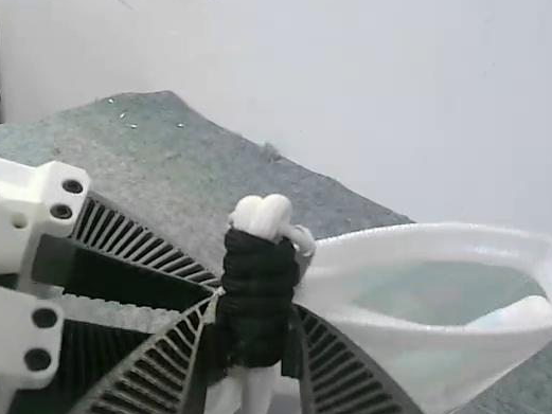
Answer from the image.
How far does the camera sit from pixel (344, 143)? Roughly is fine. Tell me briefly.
56 centimeters or so.
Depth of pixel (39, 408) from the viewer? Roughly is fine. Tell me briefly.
12 centimeters, roughly.
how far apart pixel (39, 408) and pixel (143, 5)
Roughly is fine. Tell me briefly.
Around 77 centimeters.
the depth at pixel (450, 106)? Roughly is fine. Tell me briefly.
Approximately 48 centimeters.
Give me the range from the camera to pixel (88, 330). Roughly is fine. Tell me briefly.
13 centimeters.
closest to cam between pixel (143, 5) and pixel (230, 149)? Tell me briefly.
Pixel (230, 149).
